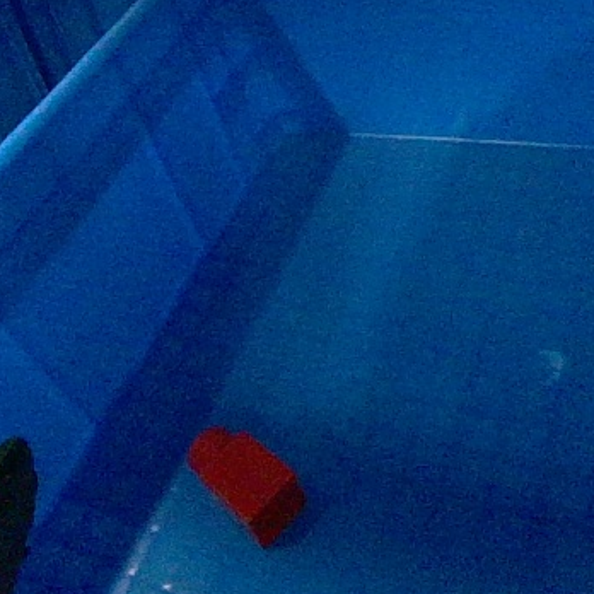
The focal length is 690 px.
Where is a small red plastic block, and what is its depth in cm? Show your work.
Location: (248, 482)
Edges: (206, 431), (291, 524)
Span in pixels = sqrt((291 - 206)^2 + (524 - 431)^2) = 126 px
Physical span: about 6.4 cm
Distance = focal length * physical span / span in pixels = 690 * 6.4 / 126 = 35.0 cm
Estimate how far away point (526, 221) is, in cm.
41.5
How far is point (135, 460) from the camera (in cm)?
38.2
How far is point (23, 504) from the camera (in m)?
0.10
